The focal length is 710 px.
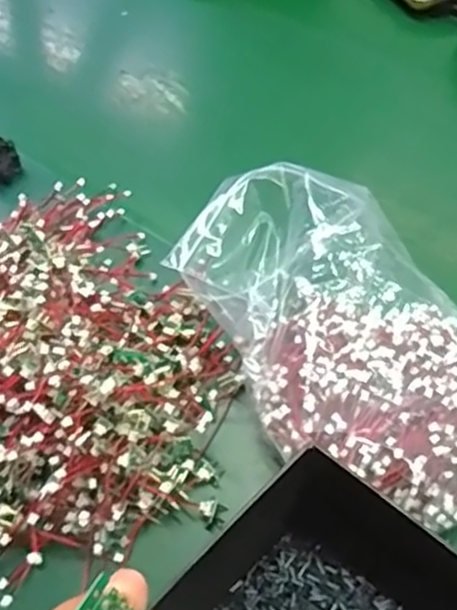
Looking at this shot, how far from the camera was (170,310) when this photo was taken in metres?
0.45

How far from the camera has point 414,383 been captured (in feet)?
1.16

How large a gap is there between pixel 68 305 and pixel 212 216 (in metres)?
0.10

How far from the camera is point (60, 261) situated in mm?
459

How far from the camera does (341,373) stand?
36.8 cm

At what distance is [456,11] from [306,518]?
0.55 metres

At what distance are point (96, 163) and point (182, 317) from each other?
1.07 metres

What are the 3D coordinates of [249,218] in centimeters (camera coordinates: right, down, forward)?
(1.4, -4.9, 41.2)

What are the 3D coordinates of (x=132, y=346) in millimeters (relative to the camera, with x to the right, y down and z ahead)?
(-54, 25, 418)

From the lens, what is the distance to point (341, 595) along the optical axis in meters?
0.31

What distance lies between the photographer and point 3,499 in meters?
0.39

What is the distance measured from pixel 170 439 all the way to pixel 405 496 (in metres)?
0.13

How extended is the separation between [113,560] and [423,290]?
0.757 feet

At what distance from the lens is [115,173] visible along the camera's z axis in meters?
1.40

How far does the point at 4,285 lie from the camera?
1.469 ft

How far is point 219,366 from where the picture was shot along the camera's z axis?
43.7 cm

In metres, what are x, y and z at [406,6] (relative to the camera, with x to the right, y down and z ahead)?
(0.176, -0.291, 0.697)
